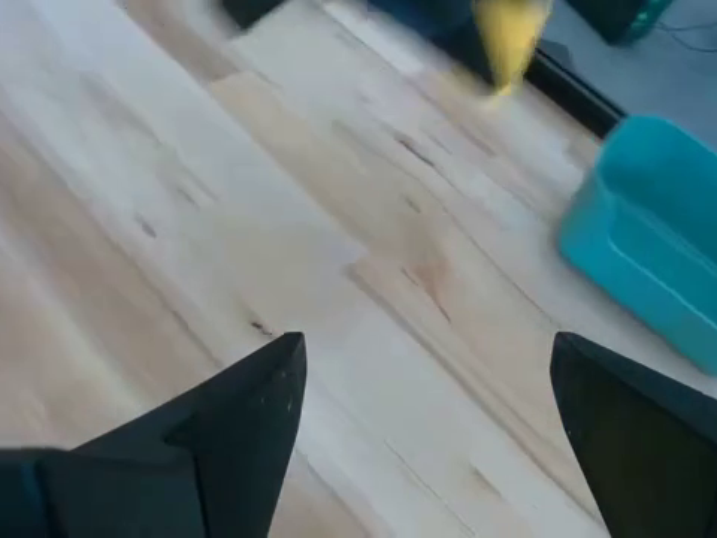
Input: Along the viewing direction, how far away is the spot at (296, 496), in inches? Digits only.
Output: 7.5
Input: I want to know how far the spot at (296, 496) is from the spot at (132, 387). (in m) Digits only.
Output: 0.080
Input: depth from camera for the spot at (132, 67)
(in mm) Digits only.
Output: 298
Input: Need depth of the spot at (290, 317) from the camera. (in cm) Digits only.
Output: 23.3
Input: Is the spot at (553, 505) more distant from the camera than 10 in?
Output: No.
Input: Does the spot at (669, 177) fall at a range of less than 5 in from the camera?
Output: No.
